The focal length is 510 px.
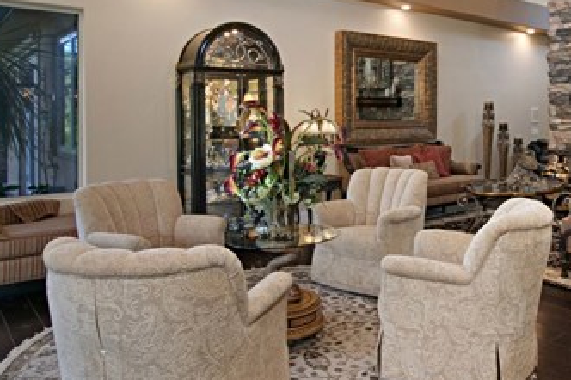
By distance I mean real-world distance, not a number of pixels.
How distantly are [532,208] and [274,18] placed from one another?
4688 mm

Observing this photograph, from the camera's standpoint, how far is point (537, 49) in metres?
9.35

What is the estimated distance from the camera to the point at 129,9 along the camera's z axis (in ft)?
17.6

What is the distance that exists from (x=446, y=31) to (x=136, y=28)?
16.1ft

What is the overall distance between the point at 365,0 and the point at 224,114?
2.84 metres

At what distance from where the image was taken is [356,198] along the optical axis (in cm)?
458

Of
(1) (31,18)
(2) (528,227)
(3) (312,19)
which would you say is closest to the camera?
(2) (528,227)

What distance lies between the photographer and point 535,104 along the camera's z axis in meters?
9.42

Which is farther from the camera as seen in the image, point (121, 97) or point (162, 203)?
point (121, 97)

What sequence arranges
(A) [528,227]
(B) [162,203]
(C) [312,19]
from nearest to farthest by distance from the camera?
(A) [528,227], (B) [162,203], (C) [312,19]

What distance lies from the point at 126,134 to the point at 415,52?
4294 millimetres

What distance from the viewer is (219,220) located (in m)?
4.06

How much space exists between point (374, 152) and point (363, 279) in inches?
125

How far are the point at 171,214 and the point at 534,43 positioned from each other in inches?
322

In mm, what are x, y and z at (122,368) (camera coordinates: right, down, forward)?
(-528, 596, 1997)

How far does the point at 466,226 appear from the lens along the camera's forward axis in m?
6.33

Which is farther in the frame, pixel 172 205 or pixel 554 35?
pixel 554 35

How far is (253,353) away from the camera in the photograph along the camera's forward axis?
2.18m

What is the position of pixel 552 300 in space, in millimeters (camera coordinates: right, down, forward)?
(2046, 850, 3749)

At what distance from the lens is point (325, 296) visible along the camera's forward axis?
409 centimetres

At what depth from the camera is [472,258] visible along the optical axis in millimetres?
2391

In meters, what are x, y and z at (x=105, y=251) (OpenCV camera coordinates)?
(-0.58, 0.19, 1.92)
